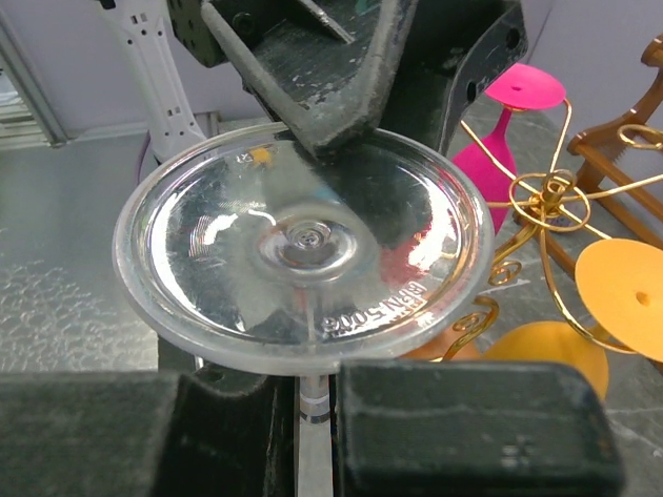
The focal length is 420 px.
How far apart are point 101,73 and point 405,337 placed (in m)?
0.868

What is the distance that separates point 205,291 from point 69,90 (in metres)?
0.870

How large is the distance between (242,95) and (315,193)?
82.2 centimetres

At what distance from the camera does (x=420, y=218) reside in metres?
0.092

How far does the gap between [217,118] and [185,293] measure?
854 mm

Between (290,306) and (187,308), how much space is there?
0.060 ft

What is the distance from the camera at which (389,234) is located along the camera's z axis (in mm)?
90

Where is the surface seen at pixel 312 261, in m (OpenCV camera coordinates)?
(-0.004, 0.003, 0.085)

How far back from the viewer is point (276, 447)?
57 millimetres

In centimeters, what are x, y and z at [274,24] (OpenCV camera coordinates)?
(-1.8, -7.1, 13.0)

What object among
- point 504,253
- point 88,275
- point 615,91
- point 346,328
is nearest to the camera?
point 346,328

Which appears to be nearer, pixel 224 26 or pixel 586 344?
pixel 224 26

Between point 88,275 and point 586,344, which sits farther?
point 88,275

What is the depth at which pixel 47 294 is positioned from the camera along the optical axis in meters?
0.592

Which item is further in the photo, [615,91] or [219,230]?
[615,91]

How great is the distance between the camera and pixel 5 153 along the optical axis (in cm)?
77.4

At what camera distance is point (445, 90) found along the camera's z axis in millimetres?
135

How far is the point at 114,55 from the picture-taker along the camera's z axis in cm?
72.7

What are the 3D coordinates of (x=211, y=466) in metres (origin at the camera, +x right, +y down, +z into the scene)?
(-0.009, 0.016, 0.031)

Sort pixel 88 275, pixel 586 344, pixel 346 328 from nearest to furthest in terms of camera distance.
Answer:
pixel 346 328, pixel 586 344, pixel 88 275

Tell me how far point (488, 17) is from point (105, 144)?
82.4cm

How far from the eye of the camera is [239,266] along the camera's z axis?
0.083 metres

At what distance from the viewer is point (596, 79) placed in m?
0.788
